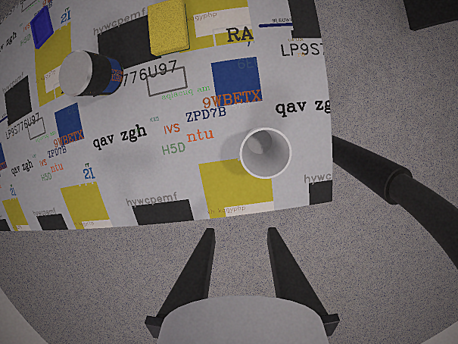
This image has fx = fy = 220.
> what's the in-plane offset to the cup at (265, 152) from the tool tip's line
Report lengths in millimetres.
right: 45 and up: 11
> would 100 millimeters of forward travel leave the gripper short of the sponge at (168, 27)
yes
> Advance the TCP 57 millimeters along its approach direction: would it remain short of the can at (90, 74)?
yes
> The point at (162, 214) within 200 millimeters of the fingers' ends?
no
